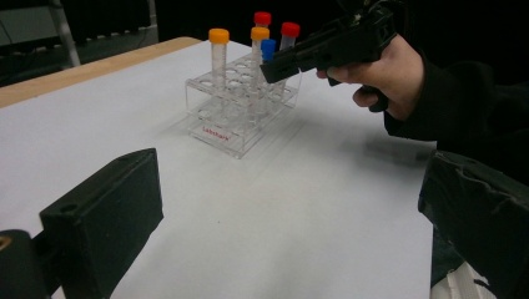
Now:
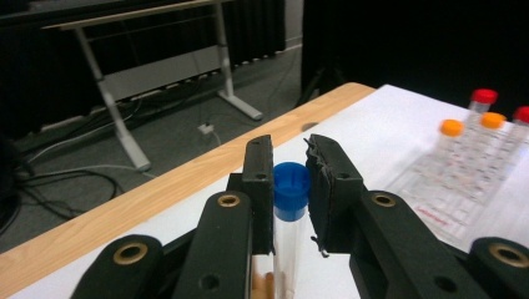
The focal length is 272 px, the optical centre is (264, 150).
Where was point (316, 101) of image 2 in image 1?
[139, 51]
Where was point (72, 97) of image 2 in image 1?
out of view
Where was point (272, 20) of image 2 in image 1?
out of view
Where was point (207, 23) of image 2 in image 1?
out of view
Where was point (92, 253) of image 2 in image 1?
out of view
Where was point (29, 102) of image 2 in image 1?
out of view
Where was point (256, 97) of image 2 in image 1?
hidden
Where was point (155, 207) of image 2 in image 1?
out of view
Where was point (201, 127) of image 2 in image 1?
hidden
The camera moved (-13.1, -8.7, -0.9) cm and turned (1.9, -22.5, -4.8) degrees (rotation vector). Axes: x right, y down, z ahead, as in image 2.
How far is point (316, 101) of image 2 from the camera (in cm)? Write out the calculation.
In image 1: (139, 51)
Lens distortion: small
Corrected for the turn = (139, 51) rotated by (-1.9, 22.5, 4.8) degrees = (261, 64)
Shift in x = 261 − 316 = -55 px
Pixels from centre = 261 − 264 = -3 px
Depth = (focal length × move right − pixels from centre × move ahead) ÷ shift = (272 × (-13.1) − (-3) × (-0.9)) ÷ (-55) = (-3563.2 − 2.7) ÷ (-55) = -3565.9 ÷ (-55) = 64.8 cm
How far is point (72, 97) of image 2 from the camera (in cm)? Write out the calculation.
In image 1: out of view, so can't triangulate
Depth by eye ≈ 177.5 cm
